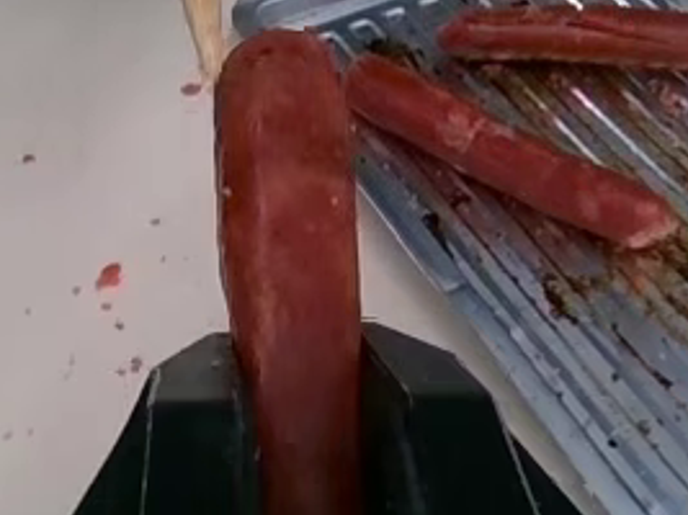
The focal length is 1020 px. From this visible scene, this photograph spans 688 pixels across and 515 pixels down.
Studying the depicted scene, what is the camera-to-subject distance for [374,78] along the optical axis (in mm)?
262

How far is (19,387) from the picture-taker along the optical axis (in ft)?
0.723

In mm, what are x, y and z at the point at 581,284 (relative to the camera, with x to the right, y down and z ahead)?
(54, 6, 241)

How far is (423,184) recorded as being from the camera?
0.847 feet

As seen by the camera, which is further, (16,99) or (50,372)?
(16,99)

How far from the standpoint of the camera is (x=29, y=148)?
26.5 cm

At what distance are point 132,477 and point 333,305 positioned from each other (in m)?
0.025

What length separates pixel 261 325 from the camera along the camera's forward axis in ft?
0.281

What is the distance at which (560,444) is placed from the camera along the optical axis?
21.3 cm

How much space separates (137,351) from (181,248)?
0.100ft

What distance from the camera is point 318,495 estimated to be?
0.079m

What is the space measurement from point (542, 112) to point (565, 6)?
31 mm

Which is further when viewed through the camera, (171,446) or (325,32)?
(325,32)

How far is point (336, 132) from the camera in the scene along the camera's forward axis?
99 millimetres

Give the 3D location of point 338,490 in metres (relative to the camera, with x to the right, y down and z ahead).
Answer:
(-0.001, 0.018, 0.080)

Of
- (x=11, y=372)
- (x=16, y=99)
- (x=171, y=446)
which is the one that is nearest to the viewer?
(x=171, y=446)

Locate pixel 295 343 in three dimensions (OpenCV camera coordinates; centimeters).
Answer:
(-0.4, 0.7, 8.5)

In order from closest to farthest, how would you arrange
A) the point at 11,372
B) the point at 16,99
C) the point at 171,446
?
the point at 171,446 < the point at 11,372 < the point at 16,99

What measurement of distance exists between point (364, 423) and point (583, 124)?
0.683 ft

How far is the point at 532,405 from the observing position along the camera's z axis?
217 millimetres

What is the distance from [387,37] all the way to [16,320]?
0.432 ft

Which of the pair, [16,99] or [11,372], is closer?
[11,372]
